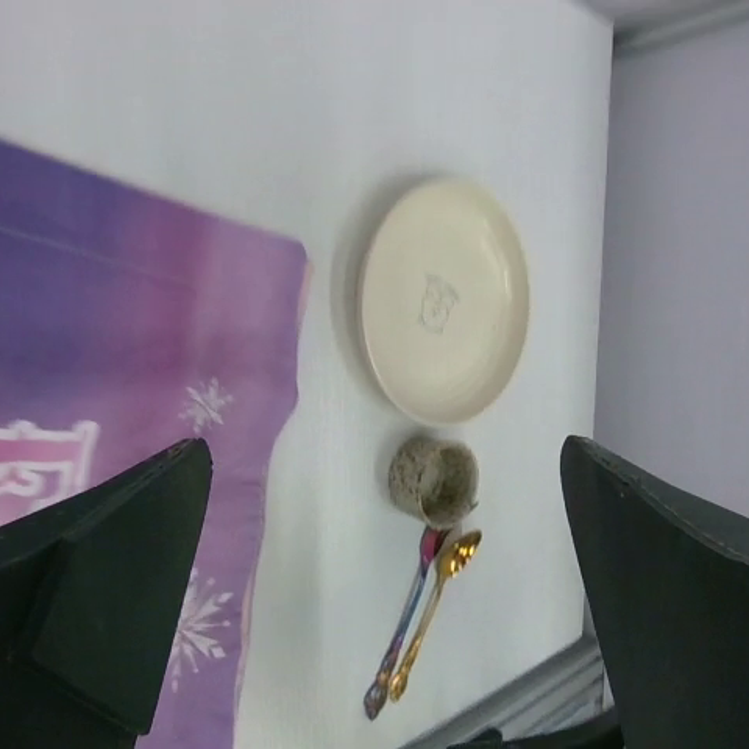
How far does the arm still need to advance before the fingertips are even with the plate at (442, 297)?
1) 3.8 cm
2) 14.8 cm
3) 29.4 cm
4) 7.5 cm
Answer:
3
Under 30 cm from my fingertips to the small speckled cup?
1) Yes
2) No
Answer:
2
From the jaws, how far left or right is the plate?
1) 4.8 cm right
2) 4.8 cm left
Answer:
1
